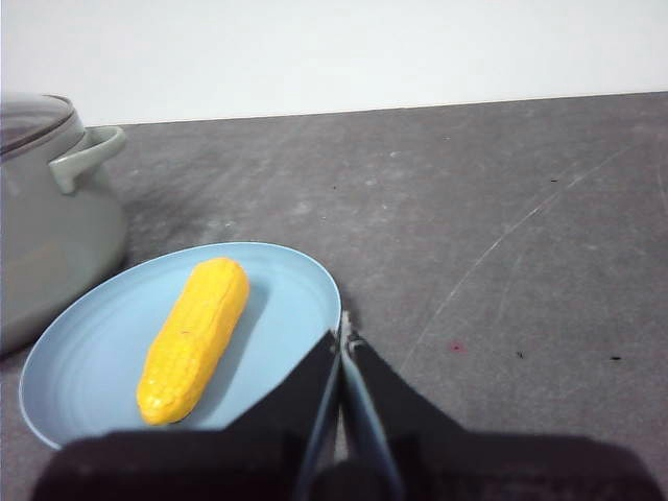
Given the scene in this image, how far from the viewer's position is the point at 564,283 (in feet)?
1.10

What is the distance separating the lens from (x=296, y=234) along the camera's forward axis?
1.455 feet

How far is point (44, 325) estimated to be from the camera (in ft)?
1.09

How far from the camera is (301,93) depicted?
770mm

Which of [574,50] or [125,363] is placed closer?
[125,363]

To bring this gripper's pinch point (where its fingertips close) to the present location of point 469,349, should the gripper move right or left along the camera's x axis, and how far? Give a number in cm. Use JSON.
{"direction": "right", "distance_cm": 7.9}

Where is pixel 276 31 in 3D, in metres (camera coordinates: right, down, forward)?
(-0.102, -0.333, 0.724)

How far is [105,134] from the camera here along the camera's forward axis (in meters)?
0.37

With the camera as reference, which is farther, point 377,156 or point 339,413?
point 377,156

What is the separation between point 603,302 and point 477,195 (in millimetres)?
179

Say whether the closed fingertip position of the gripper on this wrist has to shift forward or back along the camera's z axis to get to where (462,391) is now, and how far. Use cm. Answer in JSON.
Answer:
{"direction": "forward", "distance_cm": 13.1}

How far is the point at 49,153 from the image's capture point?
0.32 m

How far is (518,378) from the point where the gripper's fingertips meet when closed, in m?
0.17

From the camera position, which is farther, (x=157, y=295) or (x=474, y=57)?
(x=474, y=57)

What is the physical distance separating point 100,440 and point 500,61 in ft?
2.44

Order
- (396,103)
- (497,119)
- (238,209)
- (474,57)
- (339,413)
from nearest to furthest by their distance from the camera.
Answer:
(339,413) → (238,209) → (497,119) → (474,57) → (396,103)

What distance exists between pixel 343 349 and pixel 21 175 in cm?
28.7

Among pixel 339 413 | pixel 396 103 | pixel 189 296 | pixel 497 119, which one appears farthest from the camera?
pixel 396 103

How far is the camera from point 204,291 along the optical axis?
30.9 cm

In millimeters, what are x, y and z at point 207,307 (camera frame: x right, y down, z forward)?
(-86, 37, 298)

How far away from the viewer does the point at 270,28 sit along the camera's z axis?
0.72 m

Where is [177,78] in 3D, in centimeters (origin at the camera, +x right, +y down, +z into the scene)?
(-27.6, -28.6, 79.4)

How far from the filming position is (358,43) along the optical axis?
710 millimetres

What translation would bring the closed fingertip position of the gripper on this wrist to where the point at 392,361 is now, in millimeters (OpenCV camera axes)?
(31, 44, 157)

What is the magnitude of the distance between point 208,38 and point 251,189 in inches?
13.70

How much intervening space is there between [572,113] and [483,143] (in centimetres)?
15.4

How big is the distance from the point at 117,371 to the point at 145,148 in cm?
50.2
